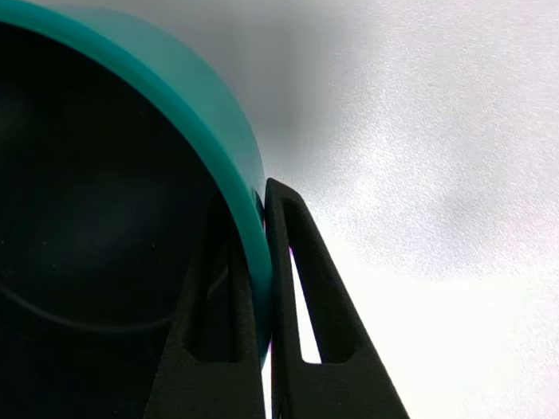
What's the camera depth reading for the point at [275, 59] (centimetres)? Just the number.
16.7
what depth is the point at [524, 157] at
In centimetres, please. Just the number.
18.4
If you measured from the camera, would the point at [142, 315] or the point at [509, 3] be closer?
point at [142, 315]
